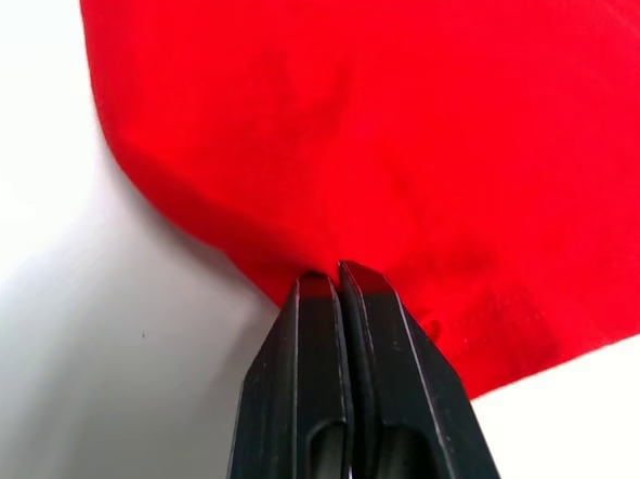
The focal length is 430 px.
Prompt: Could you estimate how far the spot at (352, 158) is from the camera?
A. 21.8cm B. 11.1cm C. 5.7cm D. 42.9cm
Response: B. 11.1cm

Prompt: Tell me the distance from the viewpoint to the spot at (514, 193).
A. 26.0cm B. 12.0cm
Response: B. 12.0cm

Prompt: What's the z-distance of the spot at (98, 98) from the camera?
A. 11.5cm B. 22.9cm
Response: A. 11.5cm

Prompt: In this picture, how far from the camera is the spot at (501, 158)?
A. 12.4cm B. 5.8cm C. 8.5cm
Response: A. 12.4cm

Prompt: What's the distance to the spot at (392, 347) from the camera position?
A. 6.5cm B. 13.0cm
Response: A. 6.5cm

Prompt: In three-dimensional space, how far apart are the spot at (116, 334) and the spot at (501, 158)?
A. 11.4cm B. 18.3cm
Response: A. 11.4cm

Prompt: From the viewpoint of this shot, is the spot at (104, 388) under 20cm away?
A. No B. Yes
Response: B. Yes

